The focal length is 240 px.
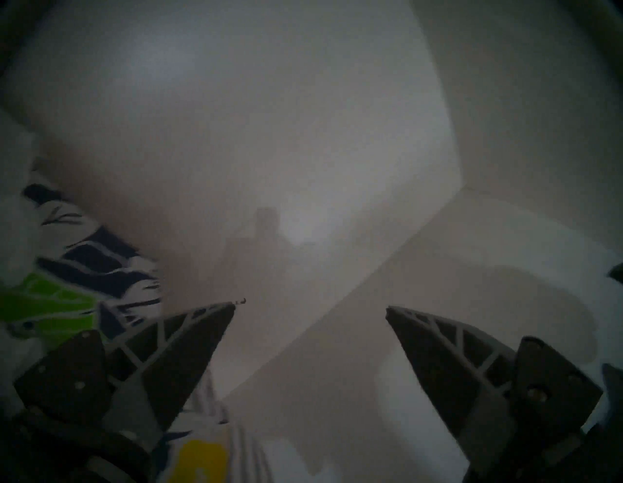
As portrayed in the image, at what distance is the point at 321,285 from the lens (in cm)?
50.2

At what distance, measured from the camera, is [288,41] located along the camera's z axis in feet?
0.930

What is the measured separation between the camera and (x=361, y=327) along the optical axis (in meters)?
0.485

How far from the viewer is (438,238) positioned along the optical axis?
20.55 inches

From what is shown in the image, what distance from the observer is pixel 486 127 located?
0.397 metres

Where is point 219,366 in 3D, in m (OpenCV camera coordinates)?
(-0.194, 0.271, 0.477)

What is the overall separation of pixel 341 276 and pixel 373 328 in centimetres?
12.5

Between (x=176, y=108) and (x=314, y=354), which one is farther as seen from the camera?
(x=314, y=354)

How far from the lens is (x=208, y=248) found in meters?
0.362

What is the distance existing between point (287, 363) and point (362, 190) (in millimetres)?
407

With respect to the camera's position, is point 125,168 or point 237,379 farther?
point 237,379

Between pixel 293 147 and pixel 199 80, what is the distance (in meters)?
0.154

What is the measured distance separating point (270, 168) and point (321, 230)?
0.150 meters

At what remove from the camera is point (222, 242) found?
368 millimetres

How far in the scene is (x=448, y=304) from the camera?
0.419m

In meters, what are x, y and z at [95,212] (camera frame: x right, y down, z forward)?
(-0.283, -0.036, 0.269)

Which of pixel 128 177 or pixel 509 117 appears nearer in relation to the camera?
pixel 128 177
